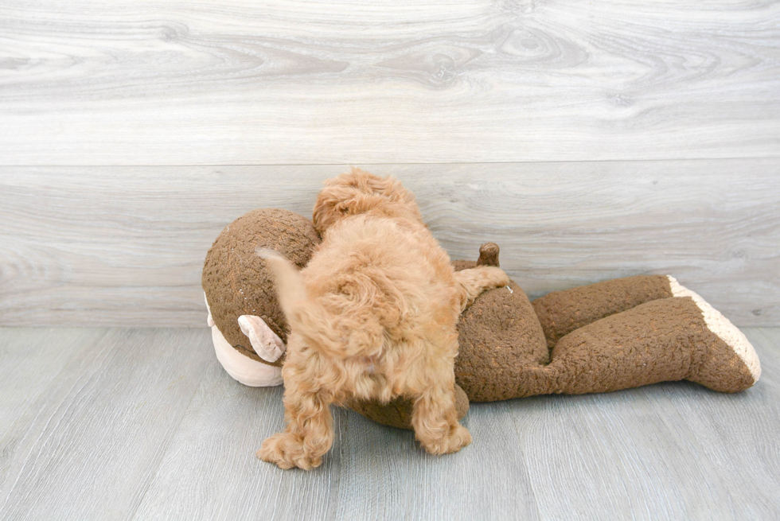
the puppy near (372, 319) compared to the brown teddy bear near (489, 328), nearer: the puppy
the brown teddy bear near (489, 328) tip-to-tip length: 57 cm
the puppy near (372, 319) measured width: 15 cm
